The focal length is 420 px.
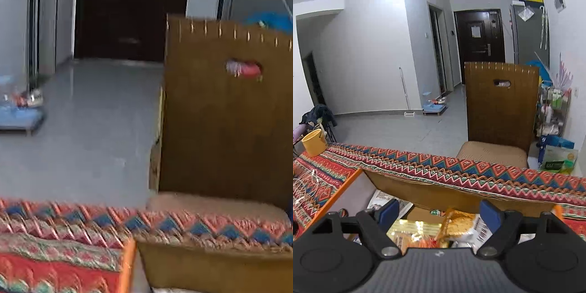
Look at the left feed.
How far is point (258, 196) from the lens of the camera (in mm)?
1056

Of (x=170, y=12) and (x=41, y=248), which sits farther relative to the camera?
(x=170, y=12)

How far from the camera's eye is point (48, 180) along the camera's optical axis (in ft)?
6.763

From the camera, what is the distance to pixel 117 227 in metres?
0.445

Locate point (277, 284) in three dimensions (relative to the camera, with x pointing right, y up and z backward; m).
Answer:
(0.109, -0.113, -0.321)

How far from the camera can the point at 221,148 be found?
1.030 m

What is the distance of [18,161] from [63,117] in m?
0.730

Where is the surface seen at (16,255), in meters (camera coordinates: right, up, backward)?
(-0.130, -0.103, -0.386)

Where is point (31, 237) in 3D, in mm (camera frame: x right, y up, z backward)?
(-121, -91, -416)

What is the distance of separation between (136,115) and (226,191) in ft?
6.555

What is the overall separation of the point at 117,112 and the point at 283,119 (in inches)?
83.57

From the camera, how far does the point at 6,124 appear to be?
8.304 feet

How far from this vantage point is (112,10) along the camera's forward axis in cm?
439.1

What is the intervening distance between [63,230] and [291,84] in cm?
74.6

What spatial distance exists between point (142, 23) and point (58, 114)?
6.364ft

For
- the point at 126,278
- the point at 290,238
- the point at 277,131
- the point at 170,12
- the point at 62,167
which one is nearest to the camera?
the point at 126,278

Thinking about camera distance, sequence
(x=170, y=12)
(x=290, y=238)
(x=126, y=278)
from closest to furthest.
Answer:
1. (x=126, y=278)
2. (x=290, y=238)
3. (x=170, y=12)

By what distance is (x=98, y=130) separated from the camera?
272.0 cm

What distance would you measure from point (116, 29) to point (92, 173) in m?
2.718

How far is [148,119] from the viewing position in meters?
2.965

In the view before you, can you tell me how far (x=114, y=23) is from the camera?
4443 millimetres

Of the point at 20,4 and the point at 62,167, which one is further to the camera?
the point at 20,4
